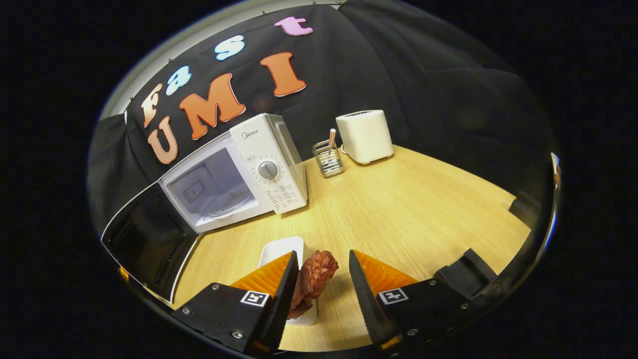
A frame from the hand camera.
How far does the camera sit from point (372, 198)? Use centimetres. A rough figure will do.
~32 cm.

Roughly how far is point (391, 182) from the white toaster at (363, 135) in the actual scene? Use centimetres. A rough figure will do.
~16 cm.

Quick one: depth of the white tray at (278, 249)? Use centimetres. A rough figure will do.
~22 cm.

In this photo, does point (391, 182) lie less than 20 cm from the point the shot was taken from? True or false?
False.

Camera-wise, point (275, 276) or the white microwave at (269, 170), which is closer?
Point (275, 276).

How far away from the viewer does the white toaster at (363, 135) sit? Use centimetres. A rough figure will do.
~40 cm.

